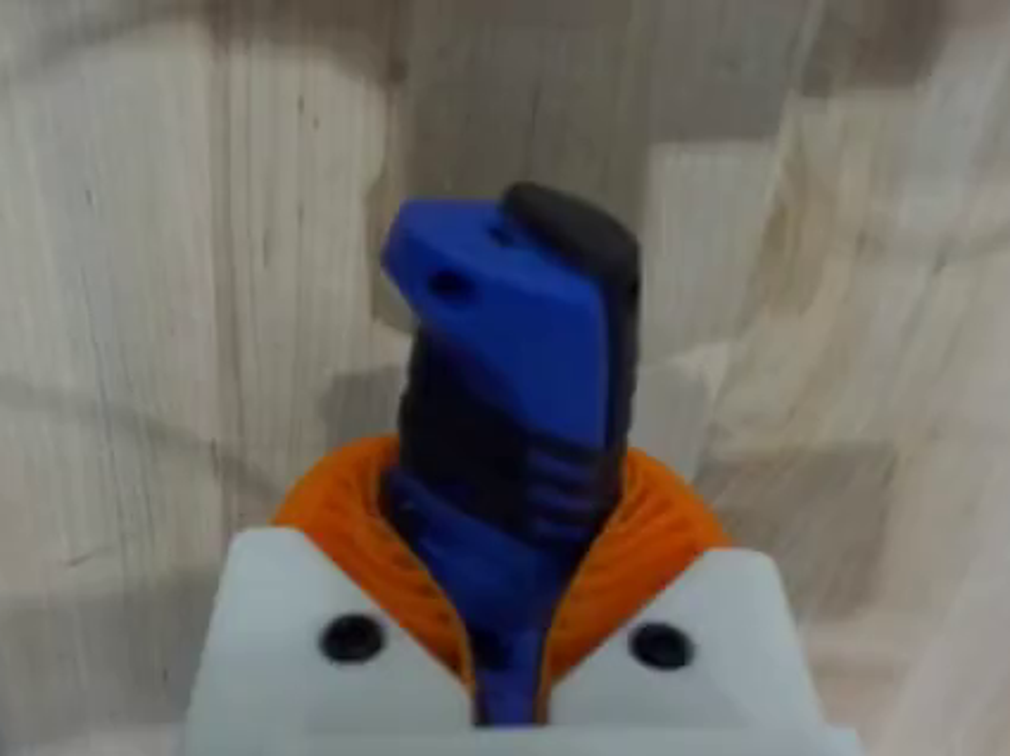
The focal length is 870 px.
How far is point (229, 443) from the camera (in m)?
0.250
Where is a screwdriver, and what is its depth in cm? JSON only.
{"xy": [512, 357], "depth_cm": 15.5}
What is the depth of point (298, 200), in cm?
21.6
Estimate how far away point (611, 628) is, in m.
0.152
